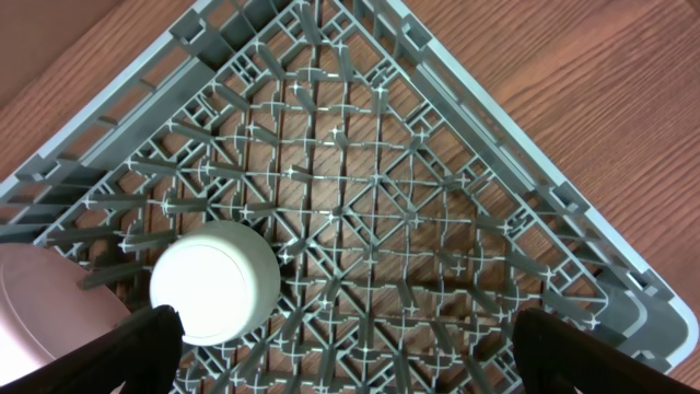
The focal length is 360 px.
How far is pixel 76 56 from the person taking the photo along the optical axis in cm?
42.1

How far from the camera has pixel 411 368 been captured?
381mm

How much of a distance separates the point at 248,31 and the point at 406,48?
0.173 metres

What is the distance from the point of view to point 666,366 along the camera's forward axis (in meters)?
0.284

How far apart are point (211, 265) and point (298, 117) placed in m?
0.183

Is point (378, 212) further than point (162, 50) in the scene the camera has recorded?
Yes

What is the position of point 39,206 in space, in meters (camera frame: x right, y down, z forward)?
(-0.320, 0.011, 0.366)

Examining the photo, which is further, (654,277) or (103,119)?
(103,119)

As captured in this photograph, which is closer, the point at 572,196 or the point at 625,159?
the point at 572,196

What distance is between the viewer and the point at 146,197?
0.398m

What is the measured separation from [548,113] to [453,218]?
0.514 feet

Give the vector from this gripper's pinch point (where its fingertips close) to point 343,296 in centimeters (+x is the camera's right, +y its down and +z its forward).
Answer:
(-0.3, 7.5, 29.2)

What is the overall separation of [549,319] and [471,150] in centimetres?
31.9

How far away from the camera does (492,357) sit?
0.371 m

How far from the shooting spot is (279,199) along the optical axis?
0.395 m

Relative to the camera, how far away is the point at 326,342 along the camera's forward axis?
386 millimetres

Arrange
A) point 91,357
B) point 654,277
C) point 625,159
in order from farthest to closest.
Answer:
point 625,159 > point 654,277 > point 91,357

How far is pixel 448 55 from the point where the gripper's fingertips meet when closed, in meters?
0.264

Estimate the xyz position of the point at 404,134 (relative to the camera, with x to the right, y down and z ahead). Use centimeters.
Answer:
(6.2, -6.7, 38.7)

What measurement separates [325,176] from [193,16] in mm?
195

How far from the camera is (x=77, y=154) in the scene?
1.138 feet

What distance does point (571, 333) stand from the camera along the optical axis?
75 mm

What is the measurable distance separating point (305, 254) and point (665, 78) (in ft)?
1.417

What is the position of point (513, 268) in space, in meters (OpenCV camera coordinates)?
(0.175, 0.077, 0.373)

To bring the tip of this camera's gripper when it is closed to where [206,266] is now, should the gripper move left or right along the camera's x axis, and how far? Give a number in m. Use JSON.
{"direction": "left", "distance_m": 0.123}

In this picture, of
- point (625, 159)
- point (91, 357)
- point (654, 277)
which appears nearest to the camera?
point (91, 357)

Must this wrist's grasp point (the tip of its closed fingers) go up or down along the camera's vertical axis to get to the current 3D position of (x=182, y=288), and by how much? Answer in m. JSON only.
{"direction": "down", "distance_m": 0.046}
